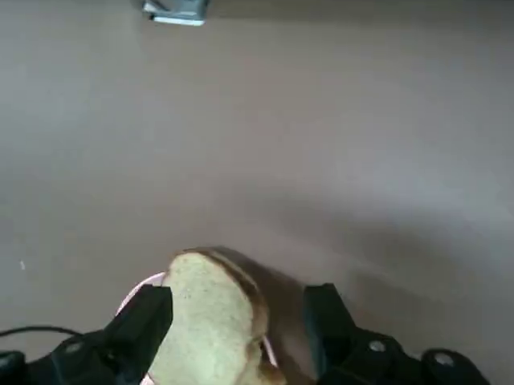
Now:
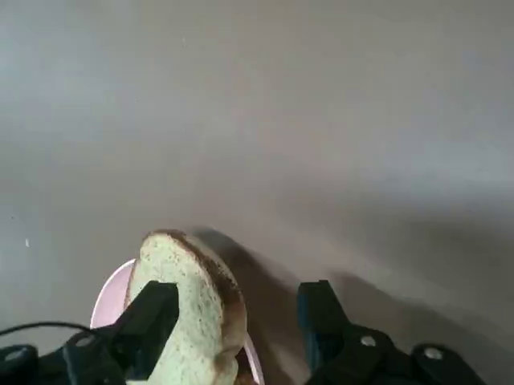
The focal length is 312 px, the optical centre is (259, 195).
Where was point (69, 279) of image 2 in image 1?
[75, 297]
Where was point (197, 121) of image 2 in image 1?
[207, 156]
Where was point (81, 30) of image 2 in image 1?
[83, 67]
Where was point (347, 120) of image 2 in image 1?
[334, 160]
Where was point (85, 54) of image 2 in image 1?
[88, 89]
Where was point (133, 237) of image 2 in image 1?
[146, 255]
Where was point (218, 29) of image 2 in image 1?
[223, 81]
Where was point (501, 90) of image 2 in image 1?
[437, 144]
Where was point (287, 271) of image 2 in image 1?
[291, 276]
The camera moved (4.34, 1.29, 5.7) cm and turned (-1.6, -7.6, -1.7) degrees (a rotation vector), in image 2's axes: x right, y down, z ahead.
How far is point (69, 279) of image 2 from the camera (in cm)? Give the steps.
In image 1: (75, 297)
Lens distortion: small
Corrected for the turn = (75, 297) rotated by (1.6, 7.6, 1.7) degrees = (126, 277)
Disparity in x = 126 - 69 = 57 px
Pixels from centre = 126 - 259 = -133 px
Depth = (focal length × move right - pixels from centre × move ahead) / disparity = (312 × 4.34 - (-133) × 5.7) / 57 = (1354.08 - (-758.1)) / 57 = 2112.18 / 57 = 37.1 cm
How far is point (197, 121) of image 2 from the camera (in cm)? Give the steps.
In image 1: (207, 156)
Lens distortion: small
Corrected for the turn = (207, 156) rotated by (1.6, 7.6, 1.7) degrees = (250, 147)
Disparity in x = 250 - 197 = 53 px
Pixels from centre = 250 - 259 = -9 px
Depth = (focal length × move right - pixels from centre × move ahead) / disparity = (312 × 4.34 - (-9) × 5.7) / 53 = (1354.08 - (-51.3)) / 53 = 1405.38 / 53 = 26.5 cm
